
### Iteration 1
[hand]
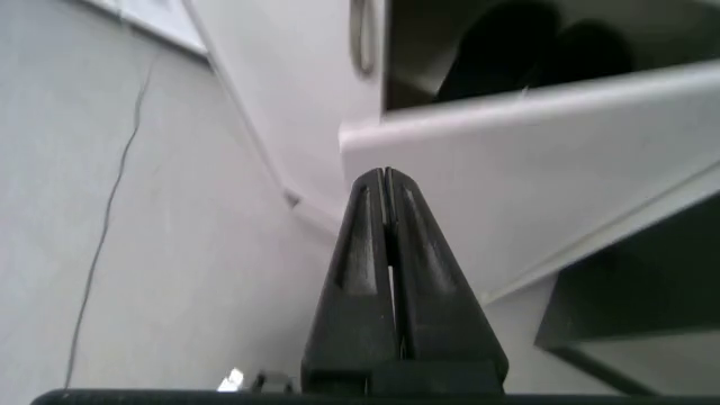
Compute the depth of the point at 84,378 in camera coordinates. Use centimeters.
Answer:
Somewhere near 90.2 centimeters.
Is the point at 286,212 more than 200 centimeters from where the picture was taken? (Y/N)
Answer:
N.

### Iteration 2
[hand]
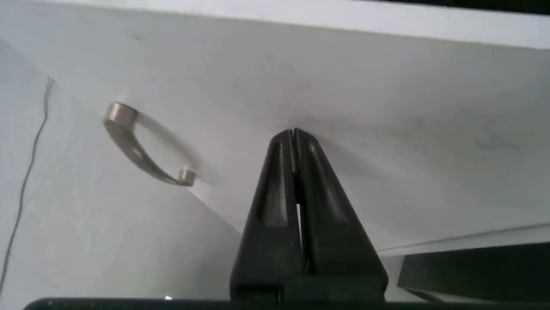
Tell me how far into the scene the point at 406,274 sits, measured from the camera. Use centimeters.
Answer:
The depth is 81.8 centimeters.
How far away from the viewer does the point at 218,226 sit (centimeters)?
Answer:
Around 89.9 centimeters.
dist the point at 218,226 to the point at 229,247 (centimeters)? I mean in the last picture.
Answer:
Looks like 7.7 centimeters.
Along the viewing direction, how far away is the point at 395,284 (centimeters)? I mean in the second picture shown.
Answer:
It's roughly 86.0 centimeters from the lens.
